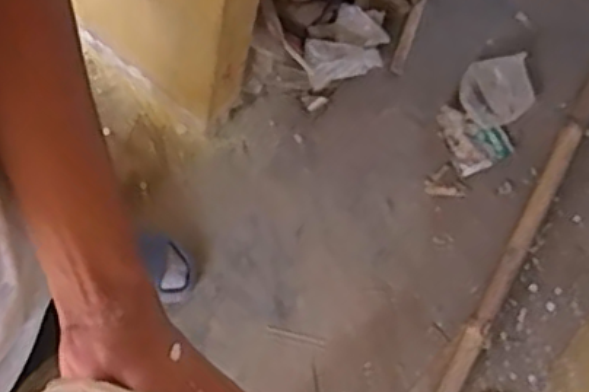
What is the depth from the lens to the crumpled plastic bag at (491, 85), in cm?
157.3
